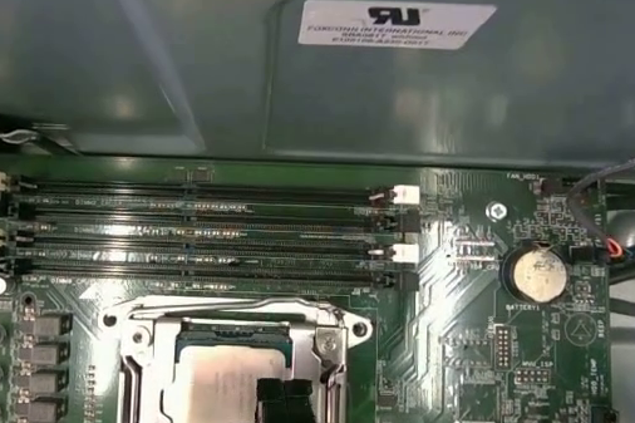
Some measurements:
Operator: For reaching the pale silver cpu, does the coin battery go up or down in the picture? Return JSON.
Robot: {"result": "down"}
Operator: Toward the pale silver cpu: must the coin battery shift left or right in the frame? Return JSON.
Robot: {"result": "left"}
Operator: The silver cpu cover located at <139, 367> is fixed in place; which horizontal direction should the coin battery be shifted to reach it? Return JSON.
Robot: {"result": "left"}
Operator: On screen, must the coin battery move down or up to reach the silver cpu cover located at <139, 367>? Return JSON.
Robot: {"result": "down"}
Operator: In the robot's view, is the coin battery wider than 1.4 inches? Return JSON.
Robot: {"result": false}
